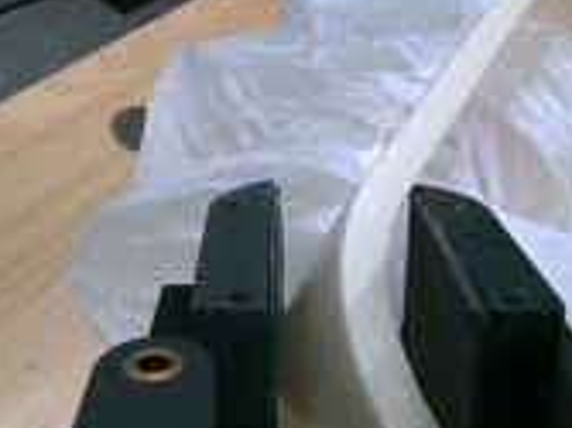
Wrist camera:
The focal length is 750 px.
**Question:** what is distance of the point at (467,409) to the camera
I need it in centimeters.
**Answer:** 8.0 centimeters

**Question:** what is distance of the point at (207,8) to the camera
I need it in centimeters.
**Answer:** 67.4 centimeters

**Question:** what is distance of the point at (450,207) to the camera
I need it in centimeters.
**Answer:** 9.9 centimeters

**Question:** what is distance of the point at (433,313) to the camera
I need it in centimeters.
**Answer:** 9.2 centimeters

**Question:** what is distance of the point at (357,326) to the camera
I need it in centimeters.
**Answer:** 8.1 centimeters

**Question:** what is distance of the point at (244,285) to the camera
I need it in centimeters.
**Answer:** 8.1 centimeters

